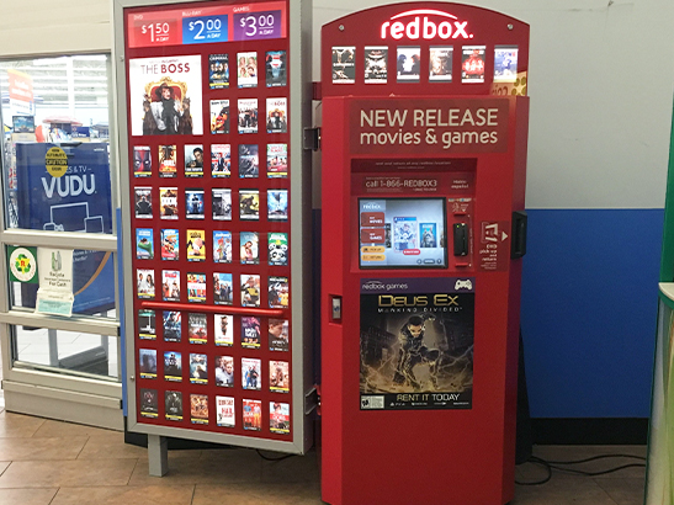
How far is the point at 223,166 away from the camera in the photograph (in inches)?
118

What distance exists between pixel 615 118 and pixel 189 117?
2213 mm

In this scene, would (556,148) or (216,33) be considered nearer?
(216,33)

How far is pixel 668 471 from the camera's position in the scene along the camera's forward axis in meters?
2.50

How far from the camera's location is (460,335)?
9.36 feet

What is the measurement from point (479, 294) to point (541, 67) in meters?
1.42

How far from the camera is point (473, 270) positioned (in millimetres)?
2797

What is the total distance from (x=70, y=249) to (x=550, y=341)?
2811 millimetres

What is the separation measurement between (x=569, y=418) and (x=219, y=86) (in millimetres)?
2597

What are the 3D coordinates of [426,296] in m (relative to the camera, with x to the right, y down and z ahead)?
(0.38, 0.18, 2.80)

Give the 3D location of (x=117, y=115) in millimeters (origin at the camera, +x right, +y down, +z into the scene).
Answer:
(-1008, -632, 3075)

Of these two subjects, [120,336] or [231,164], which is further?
[120,336]

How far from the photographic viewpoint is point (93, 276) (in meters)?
4.02

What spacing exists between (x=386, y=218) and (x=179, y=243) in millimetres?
992

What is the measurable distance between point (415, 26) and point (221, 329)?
5.26ft

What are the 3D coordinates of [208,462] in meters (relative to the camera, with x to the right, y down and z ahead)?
(-0.67, 1.10, 3.51)

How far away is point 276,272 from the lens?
3013mm

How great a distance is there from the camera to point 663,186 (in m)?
3.59

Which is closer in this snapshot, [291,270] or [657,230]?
[291,270]

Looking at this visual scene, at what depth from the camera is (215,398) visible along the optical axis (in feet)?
10.4

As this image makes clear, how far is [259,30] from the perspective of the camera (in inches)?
113
